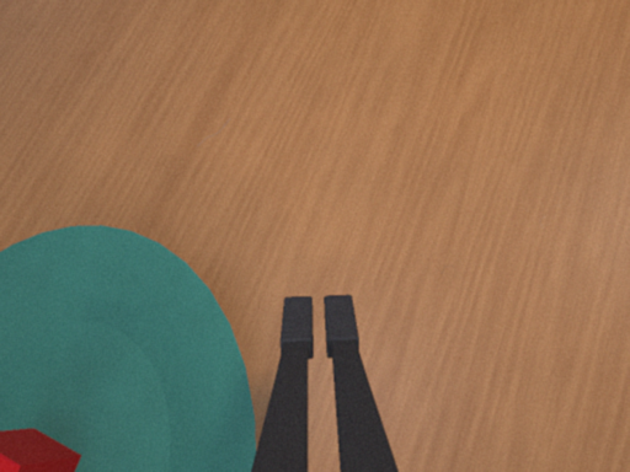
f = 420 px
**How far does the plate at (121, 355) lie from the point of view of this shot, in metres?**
about 0.208 metres

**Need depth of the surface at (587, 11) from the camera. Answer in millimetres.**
about 206 millimetres

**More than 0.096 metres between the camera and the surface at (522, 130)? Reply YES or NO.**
YES

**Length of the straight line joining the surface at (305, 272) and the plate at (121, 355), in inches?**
about 3.9 inches

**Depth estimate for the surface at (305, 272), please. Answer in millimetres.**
about 200 millimetres

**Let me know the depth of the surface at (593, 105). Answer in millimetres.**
about 189 millimetres

